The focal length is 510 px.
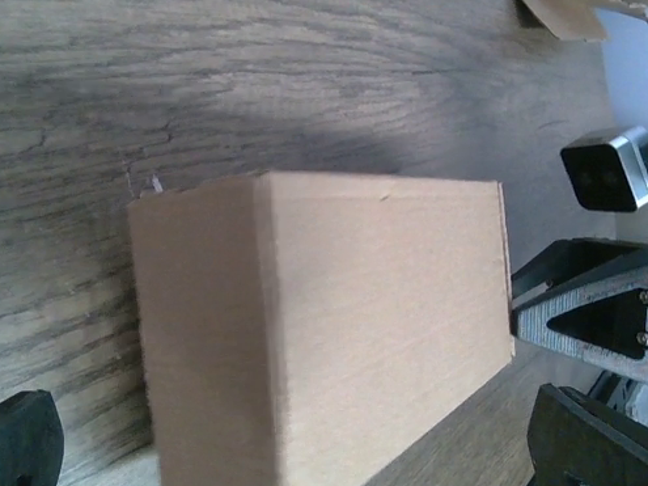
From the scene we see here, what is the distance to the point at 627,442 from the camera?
72 mm

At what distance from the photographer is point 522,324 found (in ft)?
0.851

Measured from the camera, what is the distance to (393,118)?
0.291 metres

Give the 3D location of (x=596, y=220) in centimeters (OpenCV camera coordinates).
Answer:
(28.2, -2.3, 54.7)

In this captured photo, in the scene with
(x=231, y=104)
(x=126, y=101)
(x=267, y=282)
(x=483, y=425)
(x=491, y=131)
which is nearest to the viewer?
(x=267, y=282)

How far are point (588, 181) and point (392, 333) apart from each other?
0.562 feet

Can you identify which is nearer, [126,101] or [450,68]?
[126,101]

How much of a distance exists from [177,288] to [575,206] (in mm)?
462

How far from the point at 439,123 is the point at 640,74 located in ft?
1.517

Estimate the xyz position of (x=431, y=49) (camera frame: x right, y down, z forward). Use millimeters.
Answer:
(68, -123, 327)

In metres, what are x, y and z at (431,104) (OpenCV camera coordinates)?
(0.067, -0.087, 0.322)

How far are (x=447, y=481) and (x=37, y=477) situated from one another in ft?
0.887

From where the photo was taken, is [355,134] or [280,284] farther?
[355,134]

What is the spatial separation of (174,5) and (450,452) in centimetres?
28.0

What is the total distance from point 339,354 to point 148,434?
78 millimetres

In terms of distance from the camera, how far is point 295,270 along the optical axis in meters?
0.130

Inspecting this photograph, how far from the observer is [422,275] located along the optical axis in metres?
0.184

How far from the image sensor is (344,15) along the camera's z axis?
0.265 m

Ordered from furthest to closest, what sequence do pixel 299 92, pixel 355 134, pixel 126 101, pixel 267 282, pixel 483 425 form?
1. pixel 483 425
2. pixel 355 134
3. pixel 299 92
4. pixel 126 101
5. pixel 267 282

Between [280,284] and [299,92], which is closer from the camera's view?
[280,284]

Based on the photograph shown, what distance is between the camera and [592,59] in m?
0.583

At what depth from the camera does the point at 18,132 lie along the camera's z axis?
14.7 cm

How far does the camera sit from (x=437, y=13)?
0.336 m
